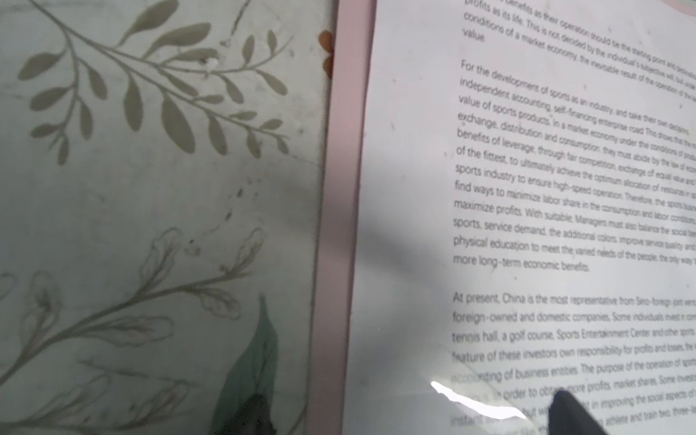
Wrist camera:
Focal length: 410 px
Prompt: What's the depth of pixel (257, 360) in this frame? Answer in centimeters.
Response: 11 centimeters

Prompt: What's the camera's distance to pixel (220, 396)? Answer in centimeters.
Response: 11 centimeters

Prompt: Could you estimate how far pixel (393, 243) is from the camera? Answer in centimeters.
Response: 12 centimeters

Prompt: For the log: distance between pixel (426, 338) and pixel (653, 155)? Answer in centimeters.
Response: 13 centimeters

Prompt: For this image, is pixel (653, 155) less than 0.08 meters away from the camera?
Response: nope

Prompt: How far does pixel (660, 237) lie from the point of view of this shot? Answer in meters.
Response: 0.16 meters

